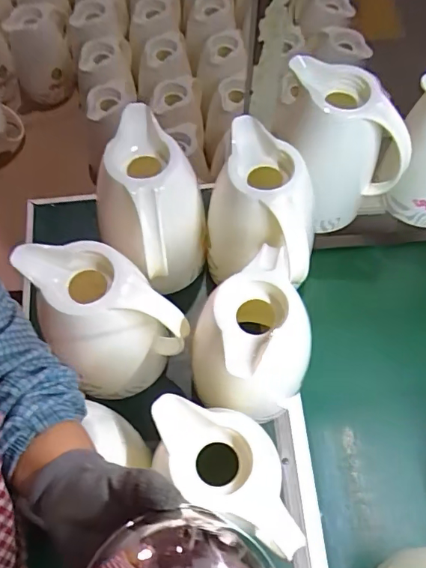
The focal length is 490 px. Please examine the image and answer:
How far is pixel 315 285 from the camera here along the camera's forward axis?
2.443 feet

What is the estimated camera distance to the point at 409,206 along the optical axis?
76.2 cm

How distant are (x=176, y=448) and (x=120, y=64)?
1120 mm

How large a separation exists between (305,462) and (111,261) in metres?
0.433

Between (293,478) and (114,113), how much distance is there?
893 millimetres

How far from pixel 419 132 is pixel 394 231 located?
0.845ft

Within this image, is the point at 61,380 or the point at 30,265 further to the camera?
the point at 30,265

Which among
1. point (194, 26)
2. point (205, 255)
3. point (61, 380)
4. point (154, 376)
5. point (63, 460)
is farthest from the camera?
point (194, 26)

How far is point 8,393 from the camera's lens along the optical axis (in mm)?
366

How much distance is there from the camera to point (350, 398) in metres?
0.693

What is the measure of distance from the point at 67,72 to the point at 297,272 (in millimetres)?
1075

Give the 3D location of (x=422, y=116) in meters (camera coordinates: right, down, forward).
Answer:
(0.285, -0.220, 0.708)

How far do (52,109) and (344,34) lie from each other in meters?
0.777

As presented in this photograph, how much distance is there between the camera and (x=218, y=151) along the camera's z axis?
4.103 feet

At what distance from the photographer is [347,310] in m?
0.739

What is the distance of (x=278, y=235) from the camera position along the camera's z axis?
572mm

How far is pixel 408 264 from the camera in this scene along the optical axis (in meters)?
0.759

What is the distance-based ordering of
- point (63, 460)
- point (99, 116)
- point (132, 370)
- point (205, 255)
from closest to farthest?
point (63, 460)
point (132, 370)
point (205, 255)
point (99, 116)

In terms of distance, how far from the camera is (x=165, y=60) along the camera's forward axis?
1.324 meters

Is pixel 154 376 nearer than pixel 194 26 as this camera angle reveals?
Yes

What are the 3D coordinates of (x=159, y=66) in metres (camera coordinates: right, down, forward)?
(-0.130, -0.525, 1.323)

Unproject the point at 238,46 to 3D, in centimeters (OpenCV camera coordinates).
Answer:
(6.3, -55.7, 128.8)

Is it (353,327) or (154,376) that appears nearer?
(154,376)
